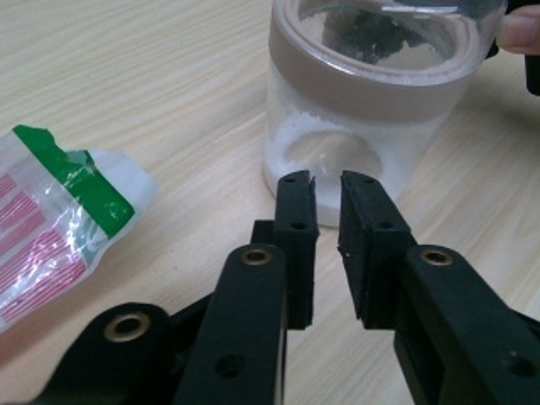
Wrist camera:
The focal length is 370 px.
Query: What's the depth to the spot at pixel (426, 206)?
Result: That's 0.198 m.
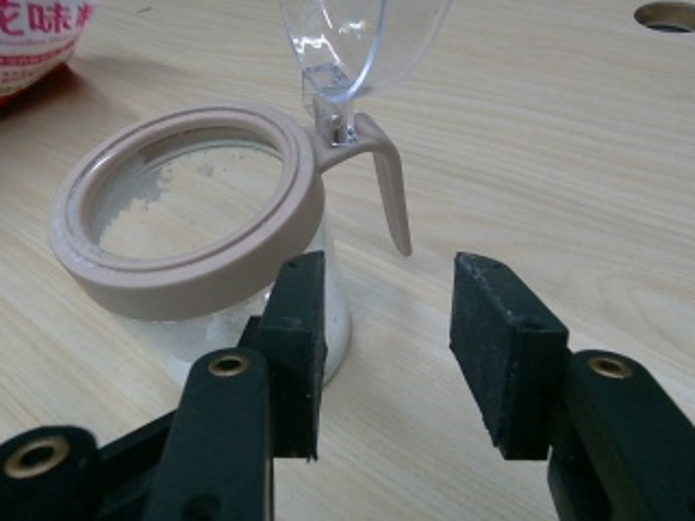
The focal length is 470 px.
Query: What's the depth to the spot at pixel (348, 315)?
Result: That's 0.199 m.
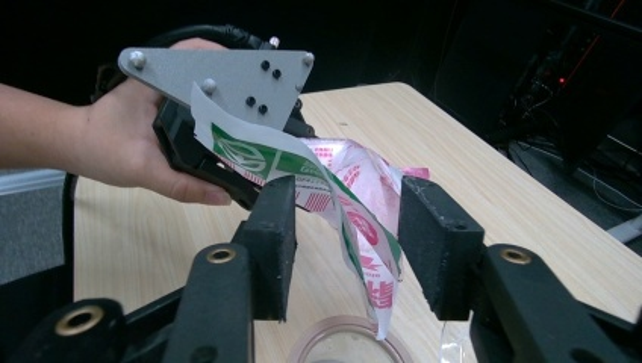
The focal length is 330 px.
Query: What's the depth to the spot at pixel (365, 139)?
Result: That's 0.524 m.
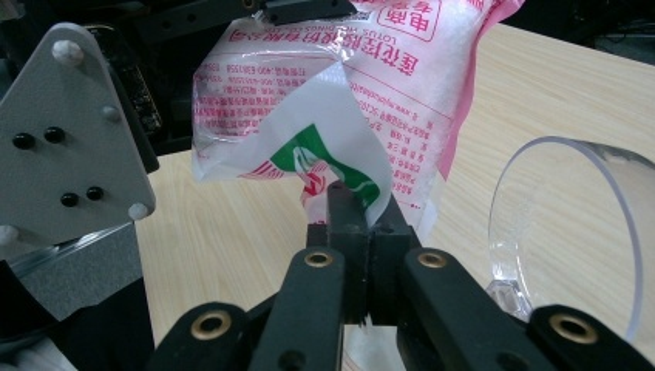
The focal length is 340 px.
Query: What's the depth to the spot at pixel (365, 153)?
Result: That's 0.092 m.
